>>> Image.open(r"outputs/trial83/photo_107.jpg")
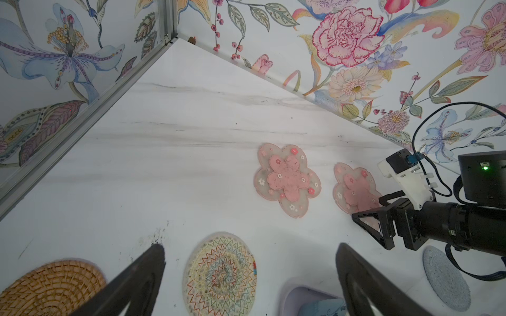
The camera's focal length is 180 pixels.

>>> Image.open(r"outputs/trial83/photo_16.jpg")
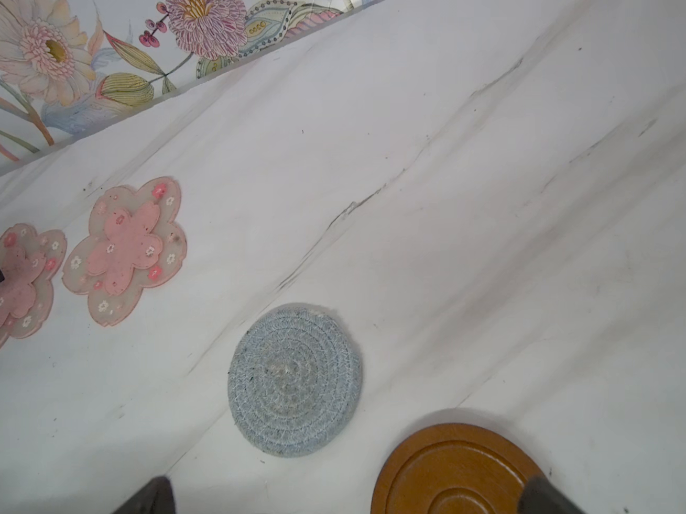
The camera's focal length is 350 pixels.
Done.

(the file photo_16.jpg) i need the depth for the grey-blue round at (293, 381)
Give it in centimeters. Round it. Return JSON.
{"answer_cm": 27}
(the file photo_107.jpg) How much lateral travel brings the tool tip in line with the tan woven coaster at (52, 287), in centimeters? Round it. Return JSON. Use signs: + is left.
{"left_cm": 22}
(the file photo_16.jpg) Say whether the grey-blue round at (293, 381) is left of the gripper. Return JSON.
{"answer": true}
